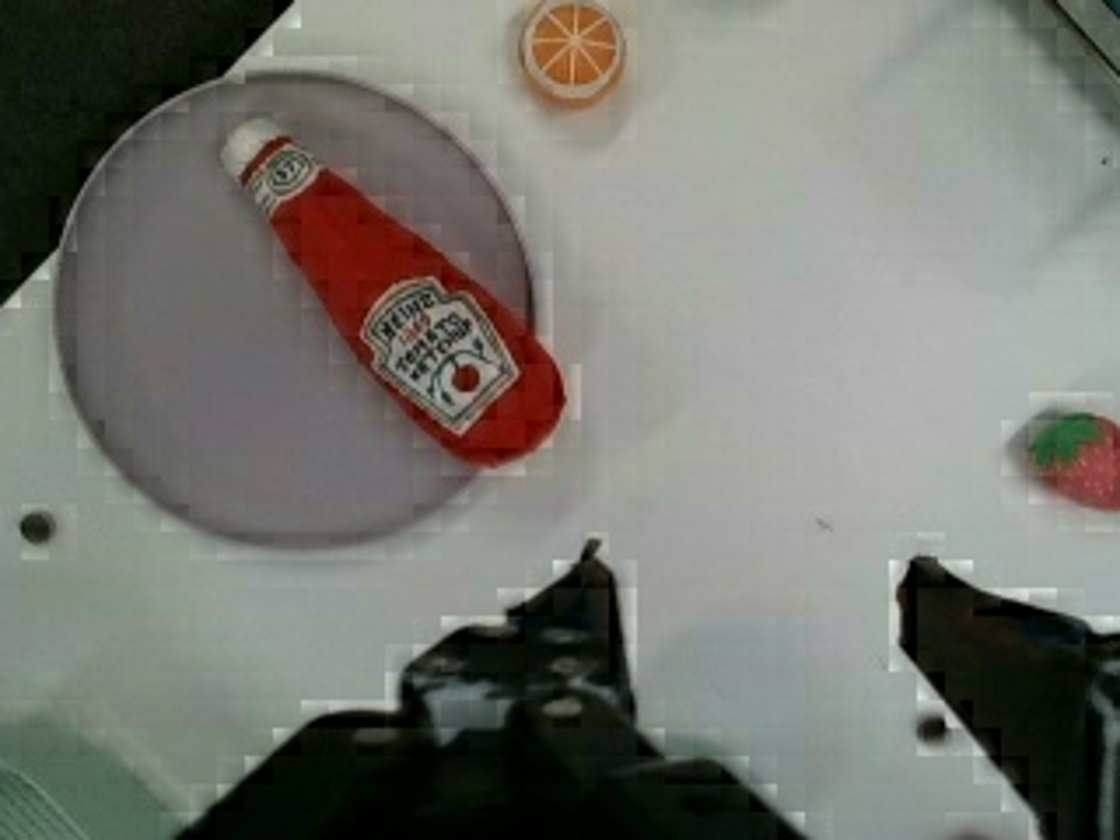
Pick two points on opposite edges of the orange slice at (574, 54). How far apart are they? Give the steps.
Real size ≈ 4.8 cm
Edges: (523, 54), (621, 54)
Size in the image = 621 − 523 = 98 px
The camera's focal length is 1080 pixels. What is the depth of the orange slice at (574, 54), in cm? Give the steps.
Depth = focal length × real size / size in the image = 1080 × 4.8 / 98 = 52.9 cm
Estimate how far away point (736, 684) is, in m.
0.56
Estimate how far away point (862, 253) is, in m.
0.56
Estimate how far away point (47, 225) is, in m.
1.31
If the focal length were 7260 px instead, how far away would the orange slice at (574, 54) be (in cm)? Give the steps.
Depth = focal length × real size / size in the image = 7260 × 4.8 / 98 = 355.6 cm
